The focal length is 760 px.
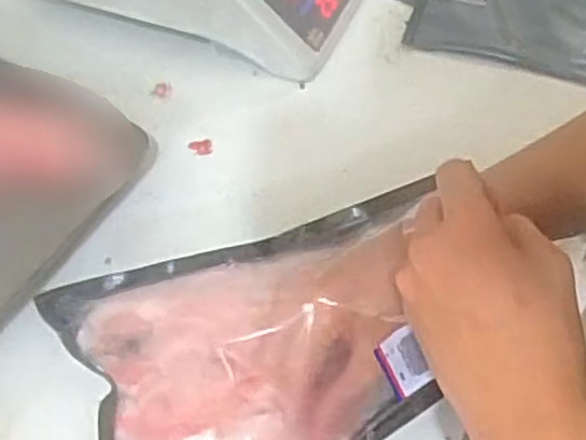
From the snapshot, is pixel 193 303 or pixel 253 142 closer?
pixel 193 303

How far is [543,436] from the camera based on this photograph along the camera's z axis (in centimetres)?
34.0

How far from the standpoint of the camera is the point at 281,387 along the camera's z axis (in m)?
0.455

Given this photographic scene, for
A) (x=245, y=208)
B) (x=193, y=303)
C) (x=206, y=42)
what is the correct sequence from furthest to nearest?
1. (x=206, y=42)
2. (x=245, y=208)
3. (x=193, y=303)

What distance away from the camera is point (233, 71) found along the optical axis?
0.684 m

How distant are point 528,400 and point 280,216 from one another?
306mm

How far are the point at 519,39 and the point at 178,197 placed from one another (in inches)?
13.55

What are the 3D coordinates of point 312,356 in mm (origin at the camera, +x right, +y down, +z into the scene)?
(11, 76, 445)

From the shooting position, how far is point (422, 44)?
0.695m

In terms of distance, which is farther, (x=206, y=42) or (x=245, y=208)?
(x=206, y=42)

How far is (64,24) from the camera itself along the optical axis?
737mm

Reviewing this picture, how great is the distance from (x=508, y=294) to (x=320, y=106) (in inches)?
13.31

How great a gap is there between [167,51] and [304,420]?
37.4 cm

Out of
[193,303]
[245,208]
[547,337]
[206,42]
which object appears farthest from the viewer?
[206,42]

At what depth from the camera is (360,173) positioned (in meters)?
0.627

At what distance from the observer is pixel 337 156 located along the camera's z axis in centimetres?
63.2

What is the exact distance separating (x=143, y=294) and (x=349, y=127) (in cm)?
23.6

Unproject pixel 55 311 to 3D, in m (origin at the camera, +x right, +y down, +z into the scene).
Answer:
(-0.153, 0.057, 0.500)

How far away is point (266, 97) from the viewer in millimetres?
663

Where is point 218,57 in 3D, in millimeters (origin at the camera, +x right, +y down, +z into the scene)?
(-69, -150, 688)

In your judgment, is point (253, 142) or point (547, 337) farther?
point (253, 142)

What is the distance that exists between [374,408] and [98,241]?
244 millimetres

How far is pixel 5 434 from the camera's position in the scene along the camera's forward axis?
0.503 meters
